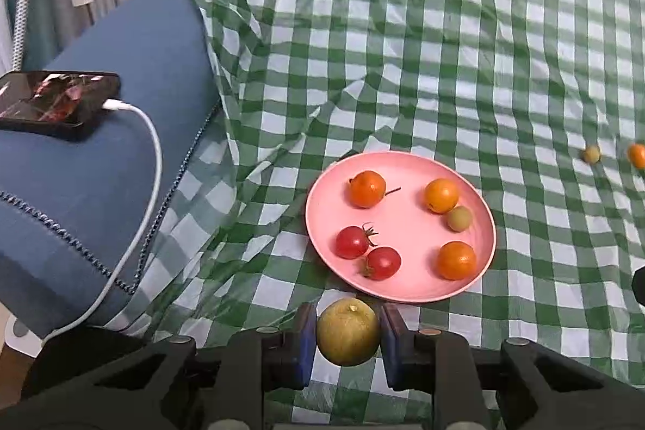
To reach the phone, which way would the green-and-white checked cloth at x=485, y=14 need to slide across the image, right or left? left
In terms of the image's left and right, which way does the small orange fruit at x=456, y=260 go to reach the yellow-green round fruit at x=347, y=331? left
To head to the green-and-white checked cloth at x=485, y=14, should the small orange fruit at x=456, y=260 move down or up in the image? up
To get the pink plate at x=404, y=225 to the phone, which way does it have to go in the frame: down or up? up
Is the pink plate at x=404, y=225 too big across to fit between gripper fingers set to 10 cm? yes
